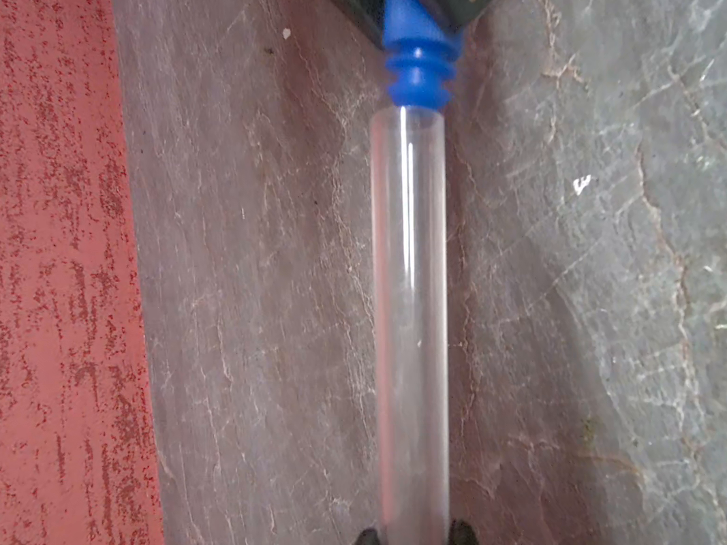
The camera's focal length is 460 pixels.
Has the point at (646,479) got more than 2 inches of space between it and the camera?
Yes
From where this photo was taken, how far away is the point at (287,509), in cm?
26.3 centimeters
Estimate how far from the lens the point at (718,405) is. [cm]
10.3 centimeters
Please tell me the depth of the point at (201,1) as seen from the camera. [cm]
32.9 centimeters
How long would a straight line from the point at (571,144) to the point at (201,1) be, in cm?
29.2 centimeters
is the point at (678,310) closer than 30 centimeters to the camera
Yes
